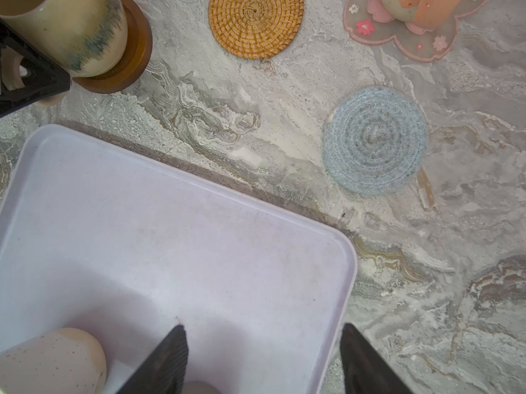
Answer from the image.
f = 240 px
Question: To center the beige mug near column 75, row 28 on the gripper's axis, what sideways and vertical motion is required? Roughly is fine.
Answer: The in-plane displacement from the gripper axis to the beige mug near column 75, row 28 amounts to 157 mm to the left and 122 mm up.

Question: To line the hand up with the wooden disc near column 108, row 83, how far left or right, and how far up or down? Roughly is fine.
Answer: Move the gripper 173 mm to the left and 83 mm up.

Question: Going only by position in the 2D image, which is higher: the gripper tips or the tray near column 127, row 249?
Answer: In the 2D image, the tray near column 127, row 249 appears higher than the gripper tips.

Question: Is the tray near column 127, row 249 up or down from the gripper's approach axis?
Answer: To aim directly at the tray near column 127, row 249, the end effector must shift, in its own frame, down.

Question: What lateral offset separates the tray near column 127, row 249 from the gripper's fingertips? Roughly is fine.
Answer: Around 148 mm to the left.

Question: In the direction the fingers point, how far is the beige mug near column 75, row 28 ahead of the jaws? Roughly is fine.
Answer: I'd say 176 mm.

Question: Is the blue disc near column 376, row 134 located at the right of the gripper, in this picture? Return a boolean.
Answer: True

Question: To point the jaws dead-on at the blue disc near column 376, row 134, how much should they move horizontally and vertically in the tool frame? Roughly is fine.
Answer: The in-plane displacement from the gripper axis to the blue disc near column 376, row 134 amounts to 119 mm to the right and 38 mm up.

